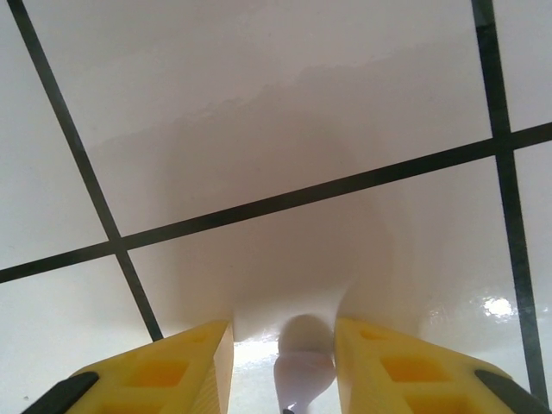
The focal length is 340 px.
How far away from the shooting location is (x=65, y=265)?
0.322ft

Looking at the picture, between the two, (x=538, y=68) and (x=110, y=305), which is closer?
(x=538, y=68)

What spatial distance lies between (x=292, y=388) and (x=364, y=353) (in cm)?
2.9

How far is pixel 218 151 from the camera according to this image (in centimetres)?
8.4

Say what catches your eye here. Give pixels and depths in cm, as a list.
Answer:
- small lilac stemmed plastic earbud (304, 362): 9.0 cm
- white tiled desk (260, 103): 8.0 cm

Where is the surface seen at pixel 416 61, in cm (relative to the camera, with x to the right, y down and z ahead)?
(3.1, -3.2, 7.4)

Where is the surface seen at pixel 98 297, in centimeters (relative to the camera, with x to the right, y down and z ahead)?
(-5.2, 2.6, 10.0)

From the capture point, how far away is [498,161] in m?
0.08

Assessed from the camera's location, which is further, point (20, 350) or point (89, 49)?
point (20, 350)

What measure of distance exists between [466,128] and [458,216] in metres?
0.02

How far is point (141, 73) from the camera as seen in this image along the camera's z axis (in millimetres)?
81

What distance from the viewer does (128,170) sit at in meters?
0.09

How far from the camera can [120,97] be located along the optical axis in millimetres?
83

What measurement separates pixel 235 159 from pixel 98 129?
0.119ft

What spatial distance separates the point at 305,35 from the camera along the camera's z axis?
0.07 m

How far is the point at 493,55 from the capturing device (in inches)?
2.82

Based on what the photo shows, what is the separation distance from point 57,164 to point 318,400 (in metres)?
0.10
